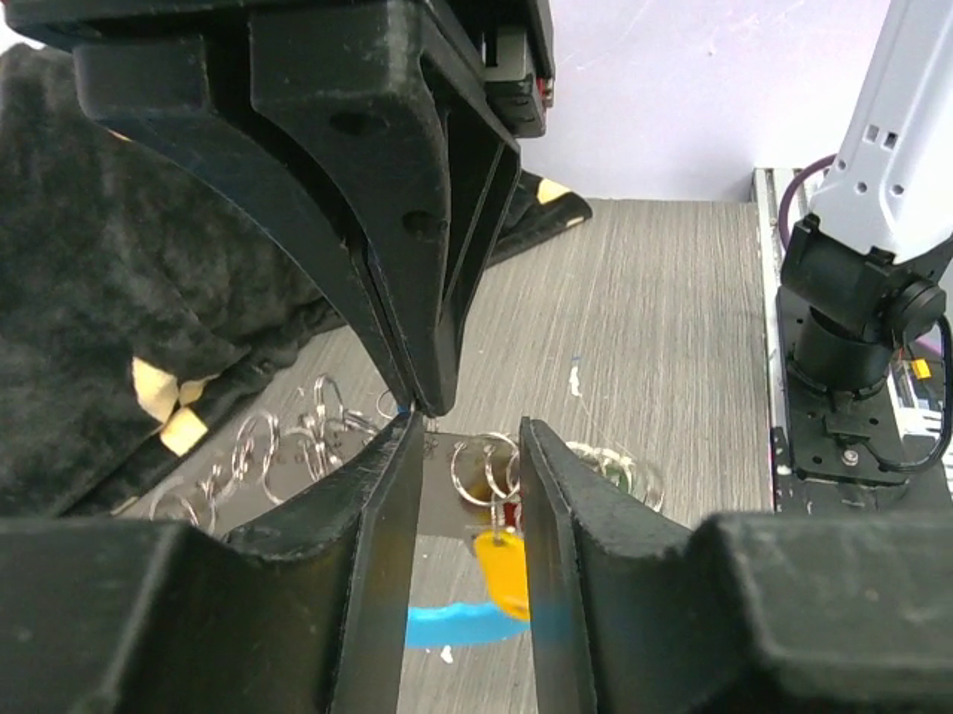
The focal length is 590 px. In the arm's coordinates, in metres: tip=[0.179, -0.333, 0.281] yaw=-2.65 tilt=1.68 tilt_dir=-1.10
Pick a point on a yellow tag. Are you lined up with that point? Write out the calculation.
Yellow tag: pixel (501, 551)
Spot straight below the gripper: (468, 425)
Offset right in the picture ≈ 0.002 m
Offset up in the picture ≈ -0.010 m
Picture right, in the arm's axes = (cos(yaw), sin(yaw)) = (cos(-2.65), sin(-2.65)) = (-0.882, -0.472)
Picture up, in the arm's axes = (-sin(yaw), cos(yaw)) = (0.472, -0.882)
Move = offset right * picture right + offset up * picture up = 0.002 * (-0.882, -0.472) + (-0.010) * (0.472, -0.882) = (-0.006, 0.008) m
Goal = tip + move = (0.179, -0.333) + (-0.006, 0.008) = (0.173, -0.325) m
Length of the move = sqrt((-0.006)^2 + 0.008^2) = 0.010 m
Lined up (within 0.02 m)? 0.010 < 0.02, so yes
